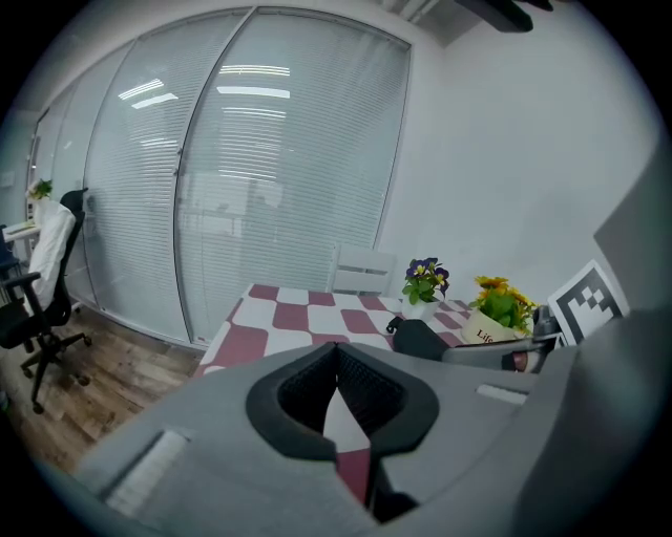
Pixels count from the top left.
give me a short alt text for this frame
Wrist view of potted flowers on a checked table
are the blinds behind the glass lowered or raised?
The blinds are lowered.
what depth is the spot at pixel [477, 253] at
Roughly 529 mm.
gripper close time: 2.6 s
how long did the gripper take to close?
It took 2.6 s to close.
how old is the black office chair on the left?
can't tell from a photo
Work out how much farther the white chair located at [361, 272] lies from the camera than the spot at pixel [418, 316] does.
Roughly 506 mm.
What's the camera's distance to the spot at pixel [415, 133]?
Roughly 663 mm.
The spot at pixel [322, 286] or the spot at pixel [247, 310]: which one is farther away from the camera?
The spot at pixel [322, 286].
